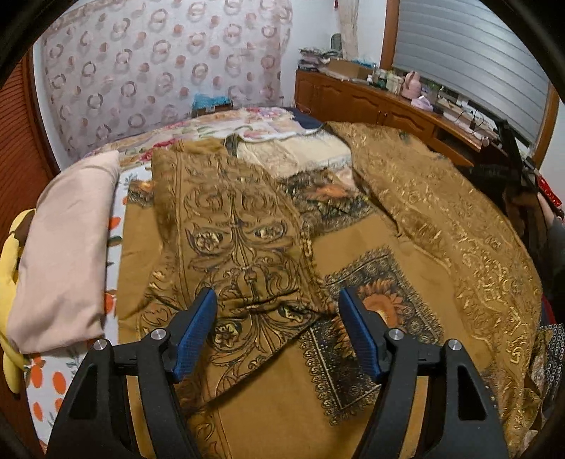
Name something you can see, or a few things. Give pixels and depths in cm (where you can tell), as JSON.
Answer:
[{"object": "pink pillow", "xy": [66, 253]}, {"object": "gold-brown patterned cloth", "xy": [243, 244], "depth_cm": 14.5}, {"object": "yellow plush toy", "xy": [10, 281]}]

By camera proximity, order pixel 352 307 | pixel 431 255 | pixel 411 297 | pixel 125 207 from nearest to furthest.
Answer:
pixel 352 307
pixel 411 297
pixel 431 255
pixel 125 207

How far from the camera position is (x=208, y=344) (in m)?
0.11

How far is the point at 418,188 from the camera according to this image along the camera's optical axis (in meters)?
0.23

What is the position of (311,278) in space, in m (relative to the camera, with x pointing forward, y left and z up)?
(0.144, -0.023, -0.028)

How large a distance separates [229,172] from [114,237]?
0.432ft

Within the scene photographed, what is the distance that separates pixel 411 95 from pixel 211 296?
1.73m

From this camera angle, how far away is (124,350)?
0.202 ft

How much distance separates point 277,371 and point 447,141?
1410 millimetres

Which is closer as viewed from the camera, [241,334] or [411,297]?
[241,334]

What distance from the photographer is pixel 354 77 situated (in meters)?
1.28

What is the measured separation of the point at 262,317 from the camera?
0.13 metres

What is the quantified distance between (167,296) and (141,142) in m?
1.17

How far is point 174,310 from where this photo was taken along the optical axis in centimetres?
12.3

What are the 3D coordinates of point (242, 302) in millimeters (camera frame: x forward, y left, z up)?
(126, 21, -39)

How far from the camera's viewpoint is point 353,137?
0.31m

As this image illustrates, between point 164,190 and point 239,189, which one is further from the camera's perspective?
point 239,189

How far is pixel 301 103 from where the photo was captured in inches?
74.35
